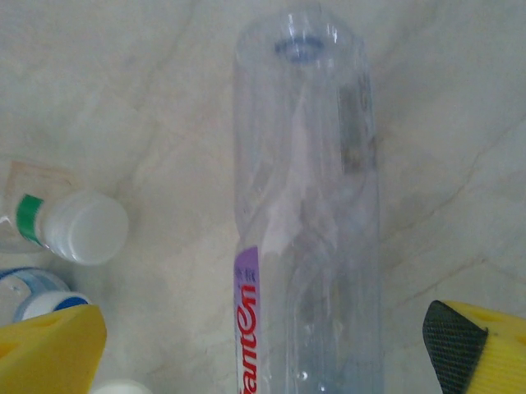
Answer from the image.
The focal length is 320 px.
Quick sanity check: is the blue-labelled bottle seen at (37, 295) closer than 10 cm to the end effector tips? (yes/no)

No.

How far would my fingertips travel in a straight line to get to the white-capped bottle seen at (82, 226)? Report lengths in centimetres.

It measures 12.1 cm.

